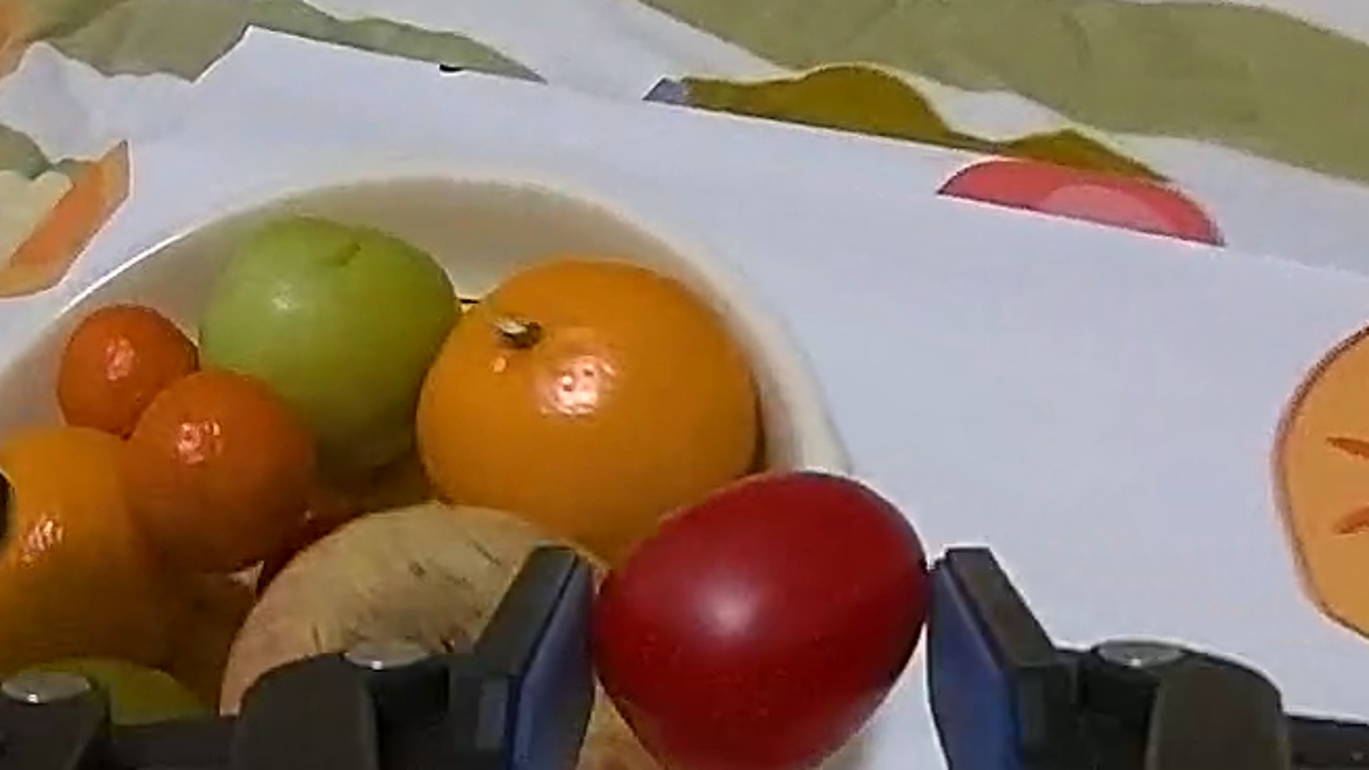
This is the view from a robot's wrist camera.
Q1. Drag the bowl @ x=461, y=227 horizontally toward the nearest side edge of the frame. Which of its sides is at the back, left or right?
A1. right

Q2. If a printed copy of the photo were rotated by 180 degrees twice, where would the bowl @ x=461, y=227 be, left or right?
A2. left

